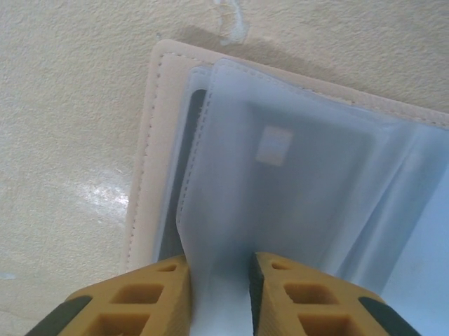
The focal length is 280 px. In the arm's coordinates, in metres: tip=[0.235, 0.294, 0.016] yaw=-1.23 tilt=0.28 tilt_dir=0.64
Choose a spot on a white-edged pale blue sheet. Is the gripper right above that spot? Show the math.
White-edged pale blue sheet: pixel (330, 185)
Spot straight below the gripper: (224, 265)
Offset right in the image ≈ 0.033 m
Offset up in the image ≈ 0.028 m
Image right, in the arm's axes = (cos(yaw), sin(yaw)) = (cos(-1.23), sin(-1.23)) = (0.334, -0.942)
Image up, in the arm's axes = (-sin(yaw), cos(yaw)) = (0.942, 0.334)
Move = offset right * image right + offset up * image up = 0.033 * (0.334, -0.942) + 0.028 * (0.942, 0.334) = (0.037, -0.022) m
Target = tip + move = (0.235, 0.294) + (0.037, -0.022) = (0.272, 0.272) m
Length of the move = sqrt(0.037^2 + (-0.022)^2) = 0.043 m
Lined up (within 0.02 m)? 0.043 >= 0.02, so no
